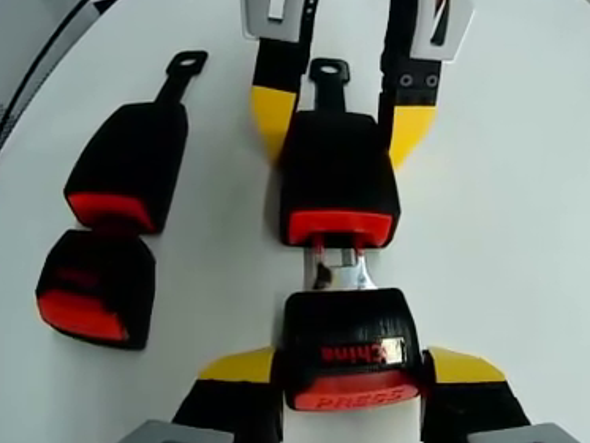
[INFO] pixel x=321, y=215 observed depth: 5 inches
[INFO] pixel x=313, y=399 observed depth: 4 inches
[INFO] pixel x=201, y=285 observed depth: 6 inches
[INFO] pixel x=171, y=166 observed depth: 6 inches
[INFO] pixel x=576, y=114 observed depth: 9 inches
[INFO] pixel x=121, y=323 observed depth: 4 inches
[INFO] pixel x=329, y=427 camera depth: 5 inches
